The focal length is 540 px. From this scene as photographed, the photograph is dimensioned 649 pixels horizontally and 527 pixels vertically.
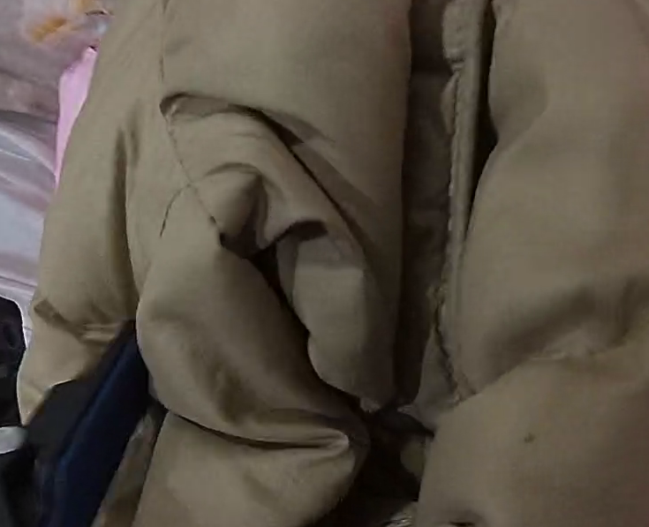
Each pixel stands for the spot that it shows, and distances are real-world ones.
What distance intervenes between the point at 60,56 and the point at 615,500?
115.2 centimetres

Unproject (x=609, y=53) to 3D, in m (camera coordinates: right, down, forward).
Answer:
(0.044, -0.031, 0.070)

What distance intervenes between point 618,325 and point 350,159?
4.7 cm

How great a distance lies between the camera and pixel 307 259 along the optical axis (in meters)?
0.083

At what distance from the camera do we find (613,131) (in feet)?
0.217

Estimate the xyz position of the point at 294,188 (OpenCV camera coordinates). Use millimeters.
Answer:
(-4, -11, 80)

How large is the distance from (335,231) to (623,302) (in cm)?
4.2

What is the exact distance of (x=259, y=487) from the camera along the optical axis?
82mm

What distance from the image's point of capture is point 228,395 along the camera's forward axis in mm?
84

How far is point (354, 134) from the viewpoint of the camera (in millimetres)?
83

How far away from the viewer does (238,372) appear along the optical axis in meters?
0.084

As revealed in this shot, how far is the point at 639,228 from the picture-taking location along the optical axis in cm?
6.4

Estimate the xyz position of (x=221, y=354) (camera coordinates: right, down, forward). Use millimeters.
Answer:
(-16, 14, 83)

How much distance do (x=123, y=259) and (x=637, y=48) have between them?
0.098m

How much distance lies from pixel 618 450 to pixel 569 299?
21mm

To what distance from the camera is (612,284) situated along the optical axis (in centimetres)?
6.4

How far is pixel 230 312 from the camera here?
0.267 ft

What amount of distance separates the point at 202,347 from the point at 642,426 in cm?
6.3
